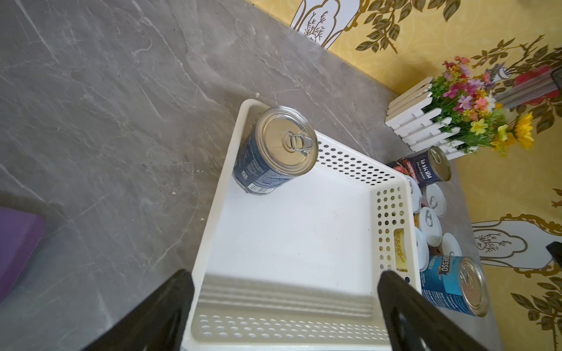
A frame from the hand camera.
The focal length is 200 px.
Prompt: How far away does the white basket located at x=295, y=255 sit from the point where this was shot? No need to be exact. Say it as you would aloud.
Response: thirty-two centimetres

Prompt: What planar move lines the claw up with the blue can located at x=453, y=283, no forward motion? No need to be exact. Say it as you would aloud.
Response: right: twenty-eight centimetres / down: twenty-one centimetres

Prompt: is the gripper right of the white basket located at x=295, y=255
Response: no

